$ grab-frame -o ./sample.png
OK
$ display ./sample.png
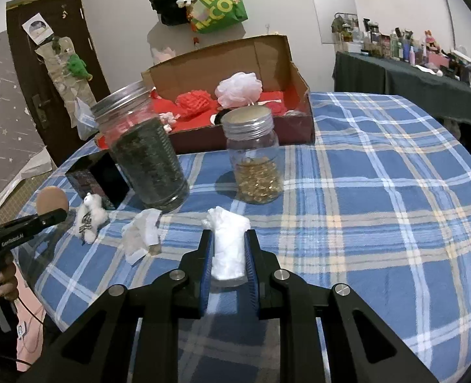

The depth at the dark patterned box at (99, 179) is 20 cm.
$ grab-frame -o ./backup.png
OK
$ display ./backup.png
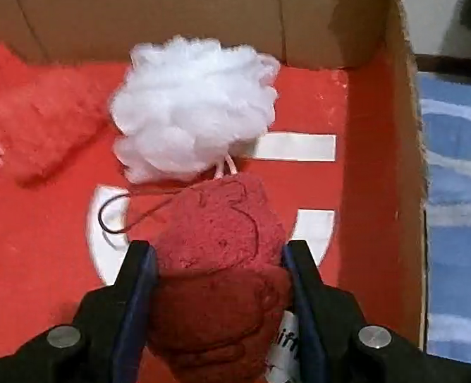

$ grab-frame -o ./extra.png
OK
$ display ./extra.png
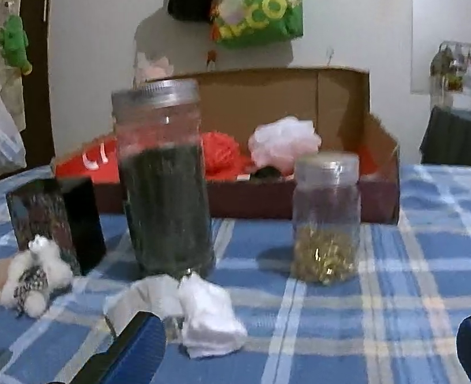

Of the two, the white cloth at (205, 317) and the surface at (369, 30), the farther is the surface at (369, 30).
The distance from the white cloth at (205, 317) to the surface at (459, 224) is 25 cm.
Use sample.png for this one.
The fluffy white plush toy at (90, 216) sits 19 cm from the camera.
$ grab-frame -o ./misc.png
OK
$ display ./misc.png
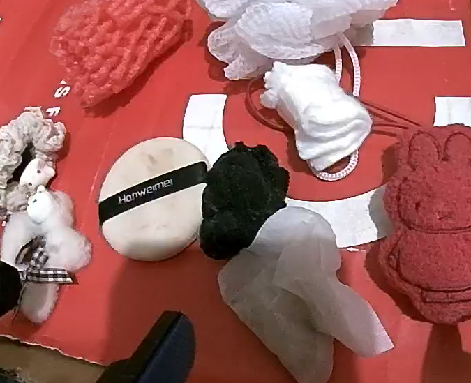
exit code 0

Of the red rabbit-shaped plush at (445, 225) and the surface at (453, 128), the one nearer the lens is the red rabbit-shaped plush at (445, 225).
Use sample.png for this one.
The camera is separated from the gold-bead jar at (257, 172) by 16 cm.
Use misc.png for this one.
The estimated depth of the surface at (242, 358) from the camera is 15 cm.
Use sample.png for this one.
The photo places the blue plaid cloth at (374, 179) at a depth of 17 cm.
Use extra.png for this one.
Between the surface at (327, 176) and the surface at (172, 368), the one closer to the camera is the surface at (172, 368).
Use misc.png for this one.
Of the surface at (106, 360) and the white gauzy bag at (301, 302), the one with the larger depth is the surface at (106, 360).
